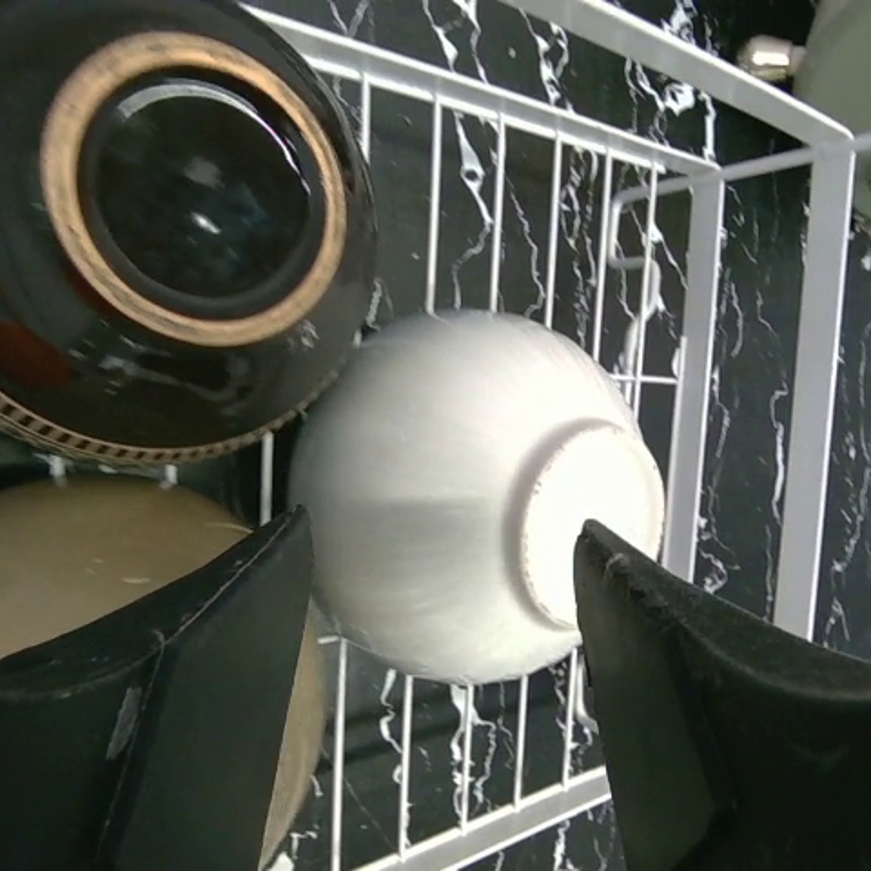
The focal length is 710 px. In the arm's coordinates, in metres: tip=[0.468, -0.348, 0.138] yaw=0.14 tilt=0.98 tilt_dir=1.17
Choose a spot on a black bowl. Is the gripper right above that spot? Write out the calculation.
Black bowl: pixel (127, 218)
Spot straight below the gripper: (342, 503)
Error right in the picture: about -0.056 m
Error up in the picture: about 0.059 m
Picture right, in the arm's axes = (cos(yaw), sin(yaw)) = (cos(0.14), sin(0.14)) = (0.990, 0.140)
Picture up, in the arm's axes = (-sin(yaw), cos(yaw)) = (-0.140, 0.990)
Move = error right * picture right + error up * picture up = -0.056 * (0.990, 0.140) + 0.059 * (-0.140, 0.990) = (-0.064, 0.051) m
Goal = tip + move = (0.468, -0.348) + (-0.064, 0.051) = (0.404, -0.297) m
Distance to move = sqrt((-0.064)^2 + 0.051^2) = 0.082 m
Lined up (within 0.02 m)? 0.082 >= 0.02, so no
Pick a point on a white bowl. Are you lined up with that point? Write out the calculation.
White bowl: pixel (470, 436)
Spot straight below the gripper: (342, 503)
Error right in the picture: about 0.024 m
Error up in the picture: about 0.018 m
Picture right, in the arm's axes = (cos(yaw), sin(yaw)) = (cos(0.14), sin(0.14)) = (0.990, 0.140)
Picture up, in the arm's axes = (-sin(yaw), cos(yaw)) = (-0.140, 0.990)
Move = error right * picture right + error up * picture up = 0.024 * (0.990, 0.140) + 0.018 * (-0.140, 0.990) = (0.021, 0.021) m
Goal = tip + move = (0.468, -0.348) + (0.021, 0.021) = (0.489, -0.327) m
Distance to move = sqrt(0.021^2 + 0.021^2) = 0.030 m
Lined up (within 0.02 m)? 0.030 >= 0.02, so no
